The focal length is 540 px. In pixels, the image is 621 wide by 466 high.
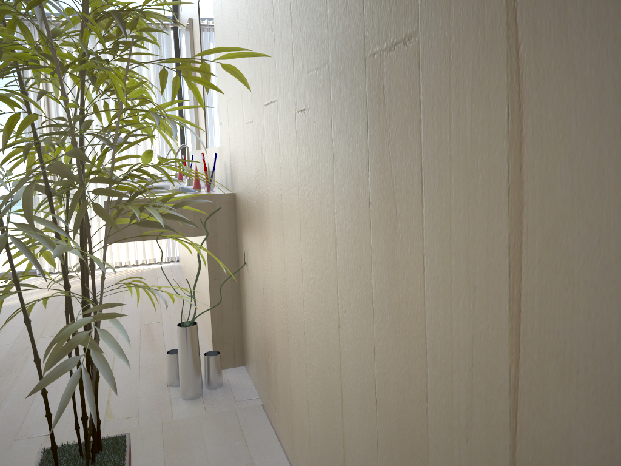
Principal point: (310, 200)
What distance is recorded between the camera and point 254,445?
174 cm

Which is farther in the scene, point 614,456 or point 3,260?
point 3,260

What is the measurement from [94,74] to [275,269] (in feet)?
2.58

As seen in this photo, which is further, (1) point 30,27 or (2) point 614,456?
(1) point 30,27

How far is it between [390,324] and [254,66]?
1139 mm

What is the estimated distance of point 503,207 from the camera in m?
0.58

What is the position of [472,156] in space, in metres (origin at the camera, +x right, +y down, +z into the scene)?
(0.19, -0.05, 0.63)

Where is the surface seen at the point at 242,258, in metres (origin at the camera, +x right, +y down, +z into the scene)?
(-0.29, 0.24, 2.25)

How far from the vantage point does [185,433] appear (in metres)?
1.83

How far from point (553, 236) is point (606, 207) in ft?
0.23

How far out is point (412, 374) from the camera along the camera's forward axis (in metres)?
0.81

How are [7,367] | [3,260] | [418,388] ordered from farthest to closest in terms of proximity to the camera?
[3,260] > [7,367] > [418,388]

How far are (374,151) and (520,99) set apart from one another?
366 millimetres

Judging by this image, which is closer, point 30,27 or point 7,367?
point 7,367

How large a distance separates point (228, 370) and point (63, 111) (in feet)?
9.90

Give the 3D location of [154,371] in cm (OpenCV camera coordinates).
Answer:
(-69, 75, 238)

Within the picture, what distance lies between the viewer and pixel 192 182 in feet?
9.20

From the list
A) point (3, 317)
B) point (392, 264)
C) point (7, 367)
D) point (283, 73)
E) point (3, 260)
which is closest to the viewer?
point (392, 264)

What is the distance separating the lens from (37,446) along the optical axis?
5.86 ft

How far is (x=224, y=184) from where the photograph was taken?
2625mm

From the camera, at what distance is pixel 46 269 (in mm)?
4404

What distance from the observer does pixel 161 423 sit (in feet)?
6.26

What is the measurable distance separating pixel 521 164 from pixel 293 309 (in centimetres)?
103
